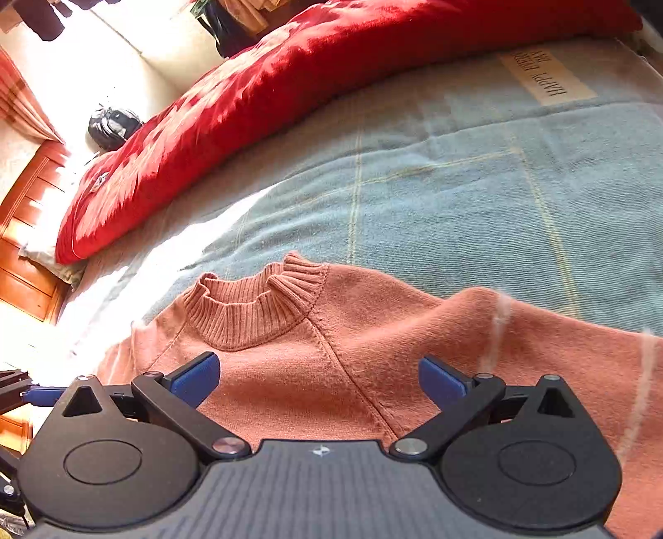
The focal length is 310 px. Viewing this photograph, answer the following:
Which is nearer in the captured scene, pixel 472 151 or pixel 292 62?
pixel 472 151

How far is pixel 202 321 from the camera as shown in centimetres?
31.0

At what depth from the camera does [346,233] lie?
26.5cm

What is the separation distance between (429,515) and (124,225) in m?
0.82

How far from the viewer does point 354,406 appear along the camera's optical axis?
181 millimetres

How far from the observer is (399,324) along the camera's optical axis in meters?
0.19

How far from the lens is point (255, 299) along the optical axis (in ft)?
0.93

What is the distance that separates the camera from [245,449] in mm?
56

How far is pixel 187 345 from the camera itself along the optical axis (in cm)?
31.4

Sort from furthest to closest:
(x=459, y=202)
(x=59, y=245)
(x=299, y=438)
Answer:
(x=59, y=245) > (x=459, y=202) > (x=299, y=438)

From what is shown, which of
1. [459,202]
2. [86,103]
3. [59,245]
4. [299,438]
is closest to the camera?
[299,438]

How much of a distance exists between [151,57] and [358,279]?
2.70 meters

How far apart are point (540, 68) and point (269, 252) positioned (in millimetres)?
397

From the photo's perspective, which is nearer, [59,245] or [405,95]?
[405,95]

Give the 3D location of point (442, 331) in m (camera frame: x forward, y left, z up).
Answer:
(0.174, -0.072, -0.028)

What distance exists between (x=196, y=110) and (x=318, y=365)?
542mm

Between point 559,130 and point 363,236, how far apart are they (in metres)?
0.22

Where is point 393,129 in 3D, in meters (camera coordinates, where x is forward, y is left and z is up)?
(0.303, -0.079, 0.171)

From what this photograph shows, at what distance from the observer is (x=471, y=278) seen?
19.1 cm

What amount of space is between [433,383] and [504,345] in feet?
0.24

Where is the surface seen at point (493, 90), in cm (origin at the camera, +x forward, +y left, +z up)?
(25.3, -19.1, 21.7)

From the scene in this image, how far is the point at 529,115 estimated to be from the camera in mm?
216

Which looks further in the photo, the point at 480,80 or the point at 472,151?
the point at 480,80
